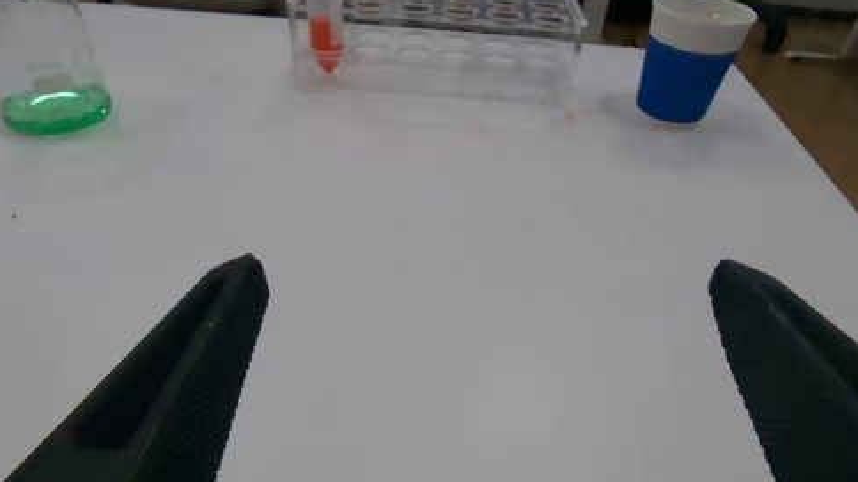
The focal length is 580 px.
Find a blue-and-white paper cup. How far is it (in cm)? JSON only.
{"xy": [701, 22], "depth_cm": 41.8}
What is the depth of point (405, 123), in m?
0.464
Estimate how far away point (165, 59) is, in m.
0.520
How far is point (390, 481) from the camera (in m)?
0.243
